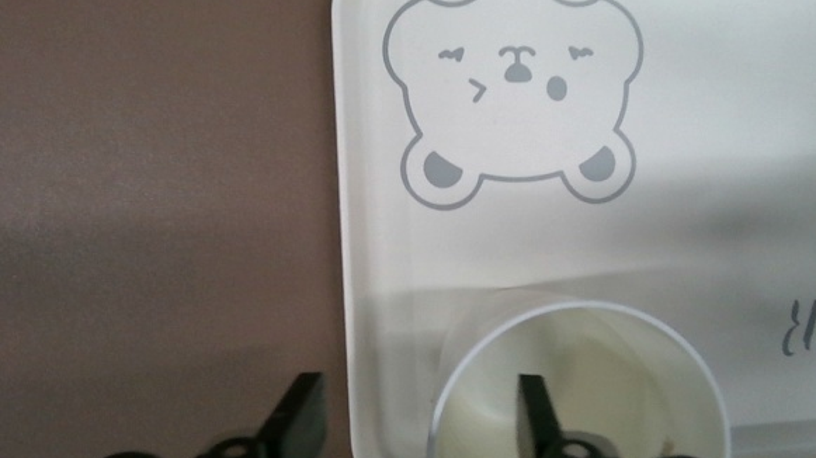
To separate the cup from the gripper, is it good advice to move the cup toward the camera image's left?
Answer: no
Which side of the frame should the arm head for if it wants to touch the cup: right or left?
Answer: right
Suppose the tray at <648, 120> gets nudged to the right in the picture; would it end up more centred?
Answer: no
